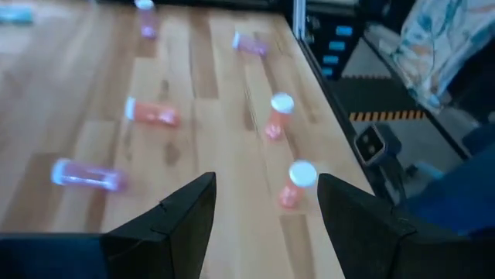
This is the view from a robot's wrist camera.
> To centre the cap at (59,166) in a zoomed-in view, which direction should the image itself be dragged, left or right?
Right
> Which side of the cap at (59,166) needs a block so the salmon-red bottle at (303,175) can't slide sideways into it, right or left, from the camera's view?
Right
